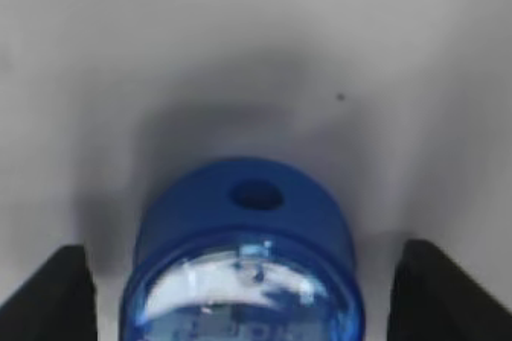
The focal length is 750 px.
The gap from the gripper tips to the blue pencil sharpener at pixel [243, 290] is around 1.5 centimetres.
